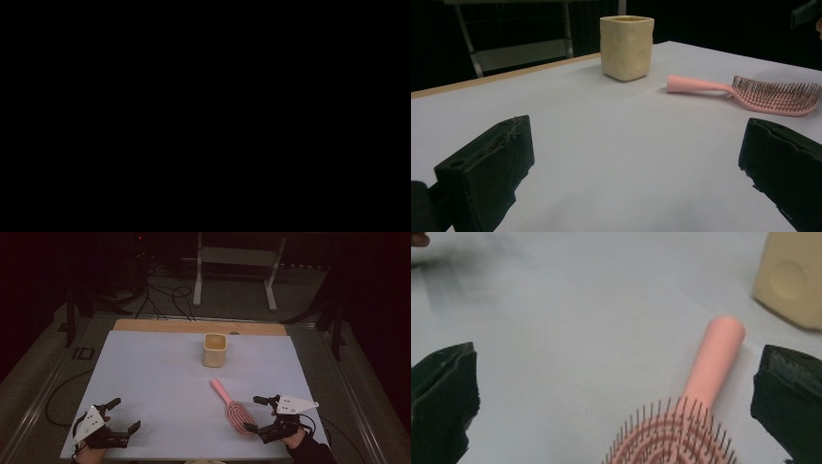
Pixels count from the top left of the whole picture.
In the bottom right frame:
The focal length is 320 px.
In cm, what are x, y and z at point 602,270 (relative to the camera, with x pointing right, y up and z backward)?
(-1.8, 9.6, -39.7)

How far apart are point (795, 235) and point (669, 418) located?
0.604 ft

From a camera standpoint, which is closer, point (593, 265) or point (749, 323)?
point (749, 323)

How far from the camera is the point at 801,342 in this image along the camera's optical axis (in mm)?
295

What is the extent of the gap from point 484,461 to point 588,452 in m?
0.070

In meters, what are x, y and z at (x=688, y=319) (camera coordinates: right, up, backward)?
(0.069, 0.028, -0.322)

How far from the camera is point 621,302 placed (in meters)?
0.344

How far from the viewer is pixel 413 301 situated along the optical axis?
1.164 ft

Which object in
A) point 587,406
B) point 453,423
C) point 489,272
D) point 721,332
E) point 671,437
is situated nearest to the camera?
point 453,423

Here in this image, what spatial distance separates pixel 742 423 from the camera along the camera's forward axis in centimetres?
23.5

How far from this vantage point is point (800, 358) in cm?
7.8

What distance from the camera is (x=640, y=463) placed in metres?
0.202

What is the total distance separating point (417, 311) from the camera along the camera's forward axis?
0.340 metres

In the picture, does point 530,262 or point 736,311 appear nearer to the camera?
point 736,311

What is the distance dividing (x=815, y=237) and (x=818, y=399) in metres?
0.241

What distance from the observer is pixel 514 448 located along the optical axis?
218 mm

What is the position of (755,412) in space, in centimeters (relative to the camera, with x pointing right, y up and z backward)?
(3.6, -1.7, -8.9)

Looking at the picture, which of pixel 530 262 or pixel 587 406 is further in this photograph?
pixel 530 262

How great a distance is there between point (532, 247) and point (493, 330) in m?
0.187

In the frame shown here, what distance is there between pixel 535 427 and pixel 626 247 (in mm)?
295

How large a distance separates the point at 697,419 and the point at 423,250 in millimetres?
461

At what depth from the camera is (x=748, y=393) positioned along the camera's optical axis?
254mm

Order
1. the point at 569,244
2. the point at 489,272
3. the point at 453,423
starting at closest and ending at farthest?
the point at 453,423 < the point at 489,272 < the point at 569,244
